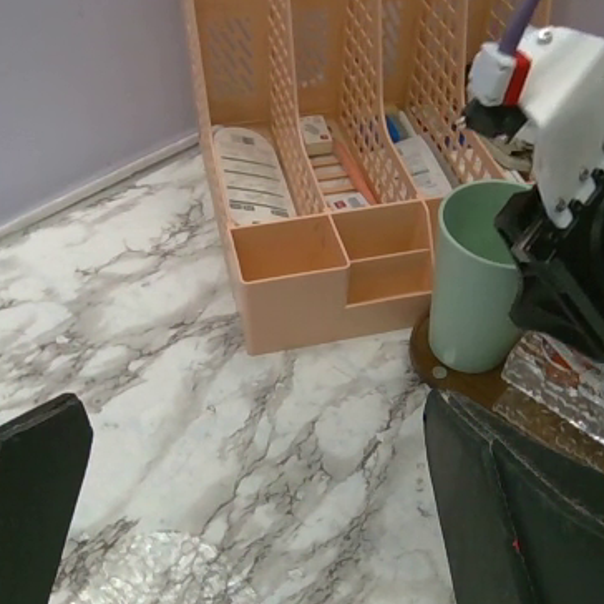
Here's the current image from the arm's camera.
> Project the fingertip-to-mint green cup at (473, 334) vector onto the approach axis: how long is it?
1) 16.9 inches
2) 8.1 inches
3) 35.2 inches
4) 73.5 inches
2) 8.1 inches
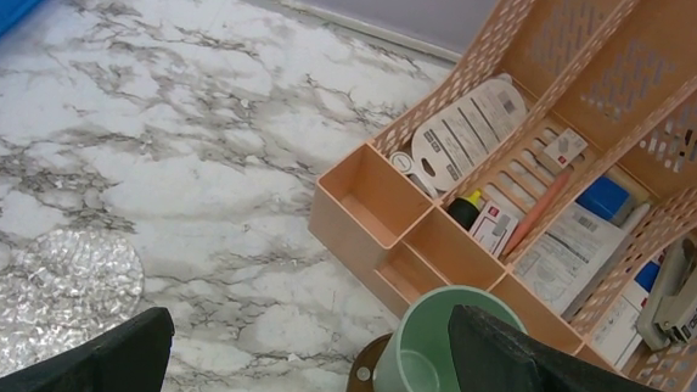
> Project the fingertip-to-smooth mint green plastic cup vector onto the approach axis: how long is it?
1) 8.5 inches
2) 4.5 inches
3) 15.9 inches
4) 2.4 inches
2) 4.5 inches
